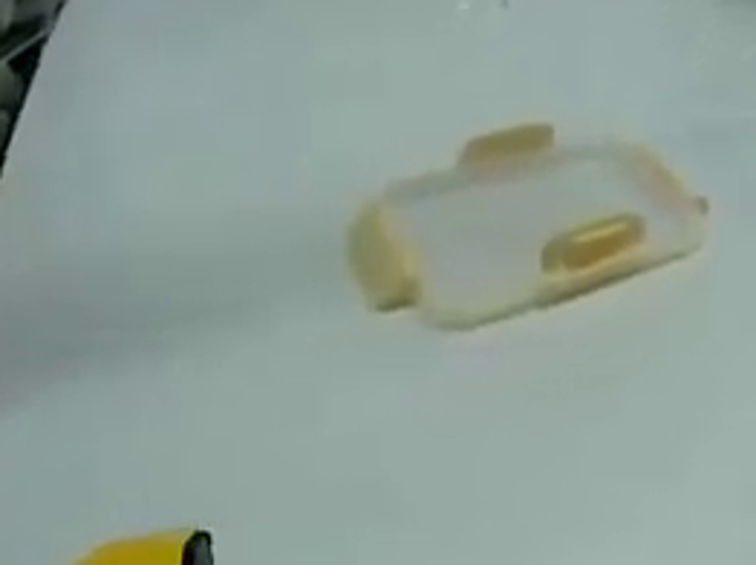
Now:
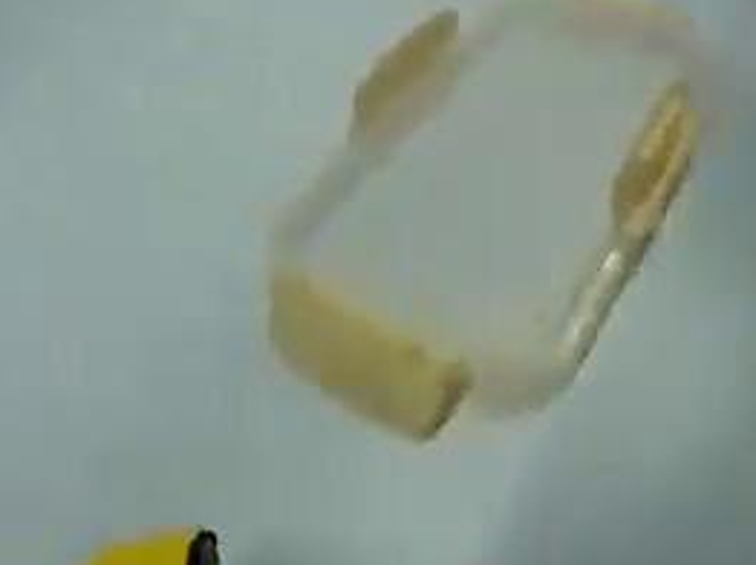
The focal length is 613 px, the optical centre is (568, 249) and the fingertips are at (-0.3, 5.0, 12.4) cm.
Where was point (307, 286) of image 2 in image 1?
[376, 217]
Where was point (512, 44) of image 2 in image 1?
[587, 167]
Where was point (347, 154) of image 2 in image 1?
[450, 173]
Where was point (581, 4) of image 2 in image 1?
[643, 162]
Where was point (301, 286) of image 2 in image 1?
[373, 215]
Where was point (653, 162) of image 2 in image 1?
[584, 249]
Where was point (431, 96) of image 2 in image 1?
[518, 170]
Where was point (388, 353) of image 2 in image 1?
[389, 260]
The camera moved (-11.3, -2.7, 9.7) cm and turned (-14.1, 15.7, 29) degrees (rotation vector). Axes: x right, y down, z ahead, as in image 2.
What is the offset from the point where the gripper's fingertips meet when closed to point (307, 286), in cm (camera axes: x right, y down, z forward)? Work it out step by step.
Match in image 1: (376, 217)
Lens distortion: large, but it mostly cancels out here
Without the rotation = (376, 217) rotated by (14.1, -15.7, -29) degrees = (137, 214)
Shift in x = 137 - 307 = -170 px
Pixels from centre = 137 - 568 = -431 px
Depth = (focal length * move right - pixels from centre * move ahead) / shift = (613 * (-11.3) - (-431) * 9.7) / (-170) = (-6926.9 - (-4180.7)) / (-170) = -2746.2 / (-170) = 16.2 cm
Right of the camera ≈ -7.4 cm
Down from the camera ≈ 1.1 cm
Offset = (right, down, depth) - fingertips = (-7.4, 1.1, 16.2) - (-0.3, 5.0, 12.4) = (-7.1, -3.9, 3.8) cm
Between the fingers? no
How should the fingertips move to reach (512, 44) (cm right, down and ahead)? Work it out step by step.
Match in image 1: (587, 167)
Lens distortion: small
Without the rotation = (587, 167) rotated by (14.1, -15.7, -29) degrees = (330, 50)
Shift in x = 330 - 512 = -182 px
Pixels from centre = 330 - 568 = -238 px
Depth = (focal length * move right - pixels from centre * move ahead) / shift = (613 * (-11.3) - (-238) * 9.7) / (-182) = (-6926.9 - (-2308.6)) / (-182) = -4618.3 / (-182) = 25.4 cm
Right of the camera ≈ -2.4 cm
Down from the camera ≈ -8.8 cm
Offset = (right, down, depth) - fingertips = (-2.4, -8.8, 25.4) - (-0.3, 5.0, 12.4) = (-2.1, -13.8, 13.0) cm
Between the fingers? no
